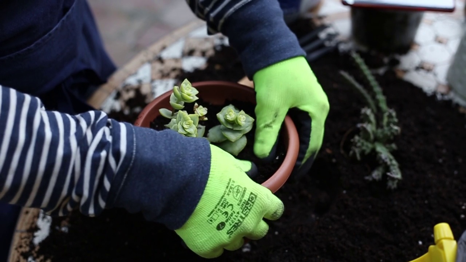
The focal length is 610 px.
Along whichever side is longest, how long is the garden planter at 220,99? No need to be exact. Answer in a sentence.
The longest measurement of the garden planter at 220,99 is around 198 millimeters.

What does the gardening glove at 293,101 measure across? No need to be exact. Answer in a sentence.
For the gardening glove at 293,101, the width is 96 millimeters.

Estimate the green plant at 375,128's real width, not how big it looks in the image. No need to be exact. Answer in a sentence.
From the image, the width of the green plant at 375,128 is estimated at 73 millimeters.

